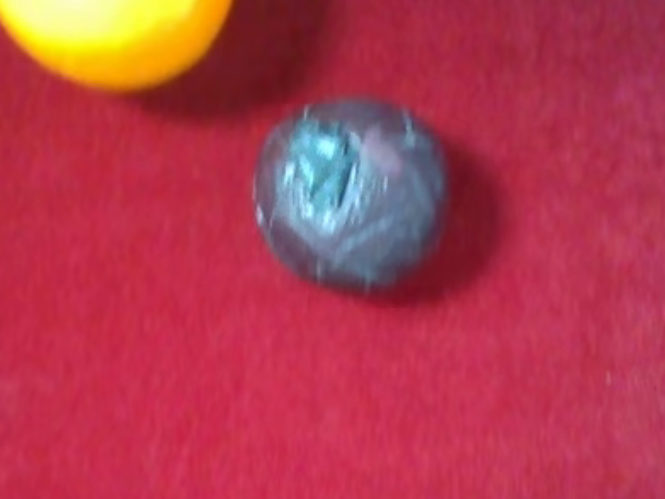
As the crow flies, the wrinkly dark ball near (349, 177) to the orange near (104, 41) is 7.6 cm.
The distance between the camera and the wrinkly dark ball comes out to 29.0 cm.
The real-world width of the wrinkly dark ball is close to 5.6 cm.
